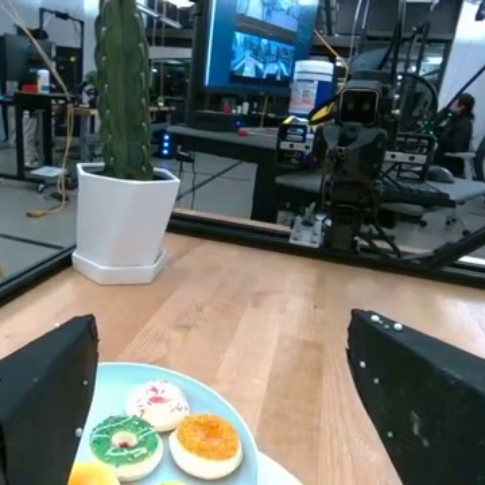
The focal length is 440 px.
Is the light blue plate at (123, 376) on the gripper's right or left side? left
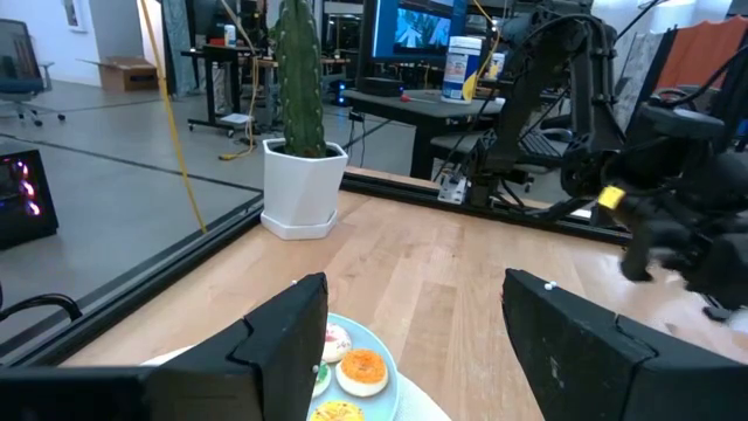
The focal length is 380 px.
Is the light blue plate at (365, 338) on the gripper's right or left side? left
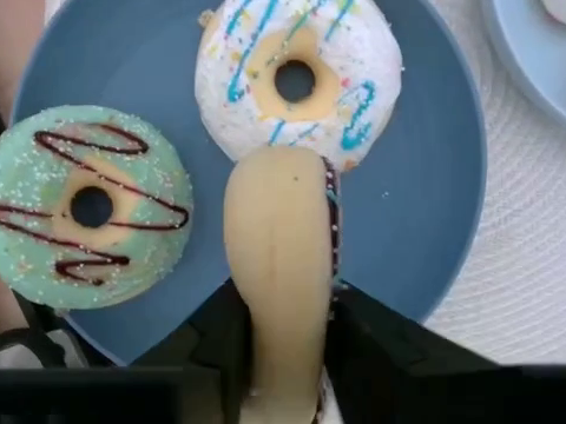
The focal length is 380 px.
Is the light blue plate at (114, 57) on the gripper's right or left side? left
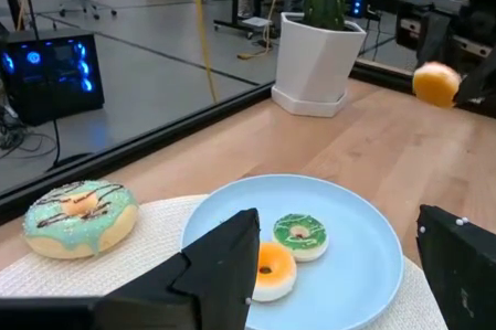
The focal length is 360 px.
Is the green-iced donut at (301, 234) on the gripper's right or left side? left
